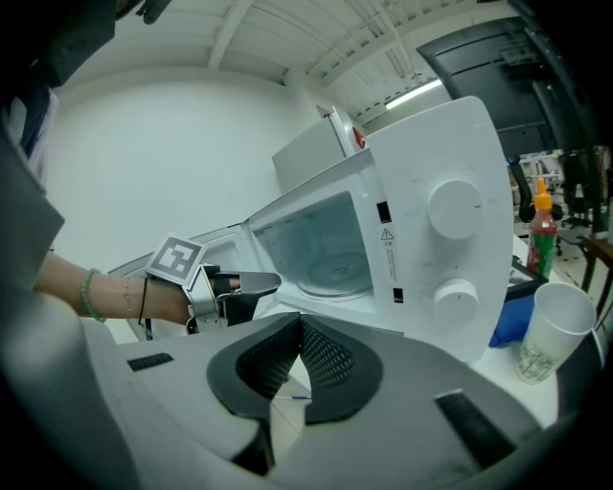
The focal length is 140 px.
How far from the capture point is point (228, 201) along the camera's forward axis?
774 mm

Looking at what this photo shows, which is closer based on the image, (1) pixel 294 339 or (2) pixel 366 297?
(1) pixel 294 339

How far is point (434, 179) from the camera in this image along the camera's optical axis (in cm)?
7.7

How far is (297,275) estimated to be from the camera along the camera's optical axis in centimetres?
43.2

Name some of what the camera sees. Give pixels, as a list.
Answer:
- control panel (450, 249)

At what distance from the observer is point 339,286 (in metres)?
0.307

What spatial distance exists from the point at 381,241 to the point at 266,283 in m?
0.173

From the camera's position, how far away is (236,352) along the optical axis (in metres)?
0.054

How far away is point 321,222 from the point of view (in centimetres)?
49.1

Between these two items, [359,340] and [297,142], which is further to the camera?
[297,142]

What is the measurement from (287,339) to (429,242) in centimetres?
12.4

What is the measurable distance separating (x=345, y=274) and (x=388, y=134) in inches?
12.20

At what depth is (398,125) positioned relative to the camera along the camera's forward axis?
3.02 inches

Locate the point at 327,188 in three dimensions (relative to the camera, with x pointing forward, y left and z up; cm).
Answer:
(17.1, -2.5, 6.8)

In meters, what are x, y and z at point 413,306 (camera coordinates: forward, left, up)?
(0.116, -0.104, -0.062)

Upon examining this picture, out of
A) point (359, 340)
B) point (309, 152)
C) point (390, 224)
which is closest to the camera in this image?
point (359, 340)

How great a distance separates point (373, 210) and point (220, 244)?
31.1cm

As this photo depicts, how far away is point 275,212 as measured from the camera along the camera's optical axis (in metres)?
0.256
